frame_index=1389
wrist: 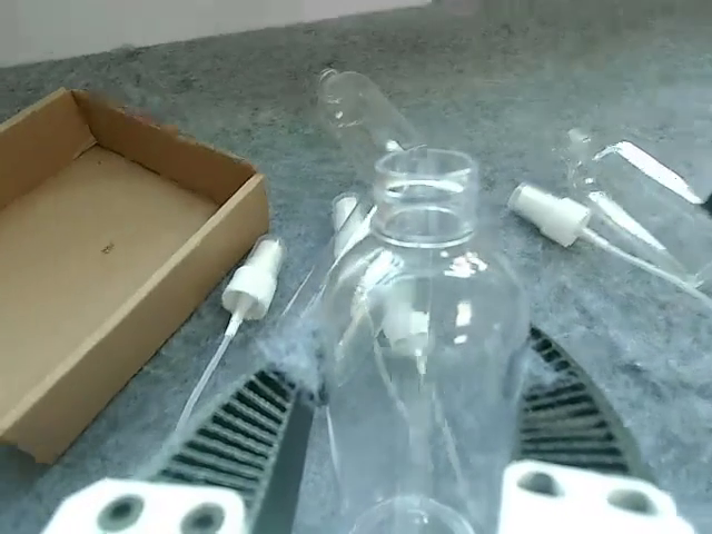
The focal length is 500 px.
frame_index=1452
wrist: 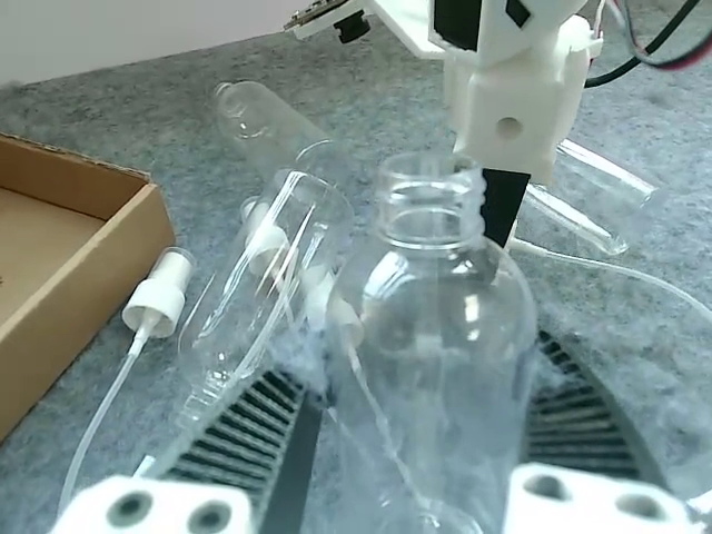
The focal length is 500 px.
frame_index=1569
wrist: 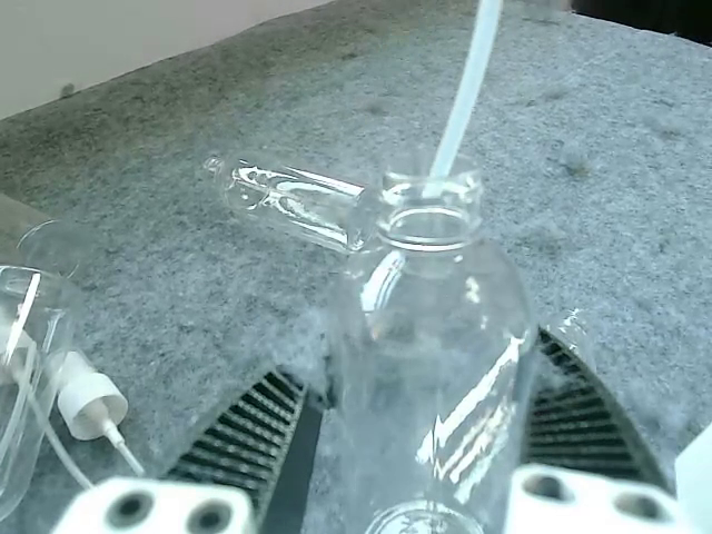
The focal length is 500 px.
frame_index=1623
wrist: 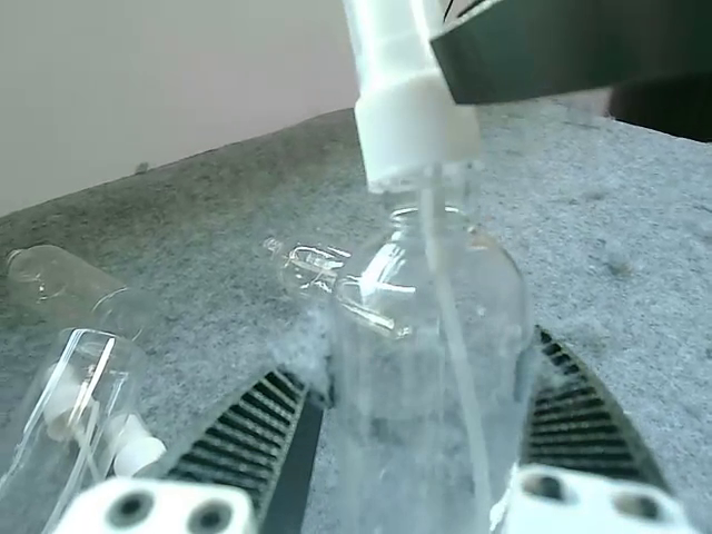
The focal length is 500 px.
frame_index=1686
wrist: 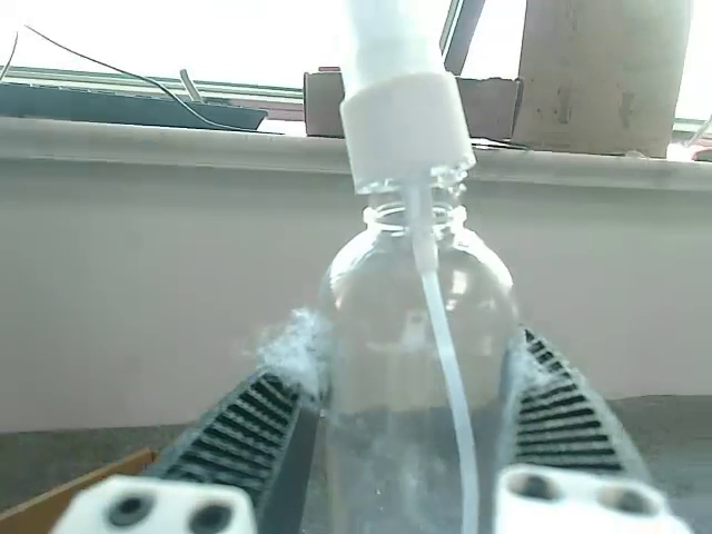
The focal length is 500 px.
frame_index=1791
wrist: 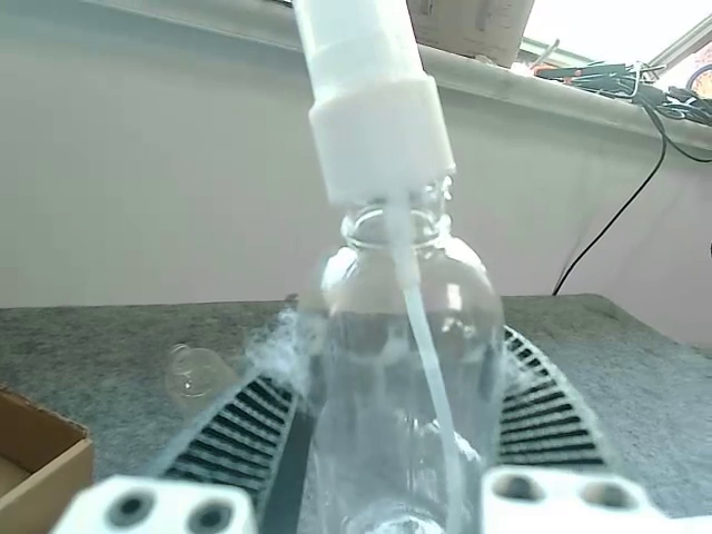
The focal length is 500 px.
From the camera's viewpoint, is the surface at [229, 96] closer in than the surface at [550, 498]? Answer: no
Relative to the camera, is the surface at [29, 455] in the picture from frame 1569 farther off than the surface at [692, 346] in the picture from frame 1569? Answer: no
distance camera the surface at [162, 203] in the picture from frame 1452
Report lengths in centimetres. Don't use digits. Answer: twenty-four centimetres
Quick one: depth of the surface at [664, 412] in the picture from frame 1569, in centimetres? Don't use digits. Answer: twenty-one centimetres
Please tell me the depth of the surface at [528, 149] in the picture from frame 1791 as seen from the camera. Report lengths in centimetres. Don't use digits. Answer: fifty-nine centimetres
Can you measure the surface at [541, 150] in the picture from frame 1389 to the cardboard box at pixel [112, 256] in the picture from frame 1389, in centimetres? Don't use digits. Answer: twenty-six centimetres
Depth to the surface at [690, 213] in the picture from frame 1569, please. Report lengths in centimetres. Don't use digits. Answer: thirty-one centimetres
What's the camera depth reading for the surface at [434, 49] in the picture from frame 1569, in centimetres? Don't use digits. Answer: forty-nine centimetres
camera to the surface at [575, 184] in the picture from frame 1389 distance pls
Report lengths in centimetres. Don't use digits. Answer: thirty centimetres
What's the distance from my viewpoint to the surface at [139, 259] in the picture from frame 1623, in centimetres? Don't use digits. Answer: thirty-six centimetres
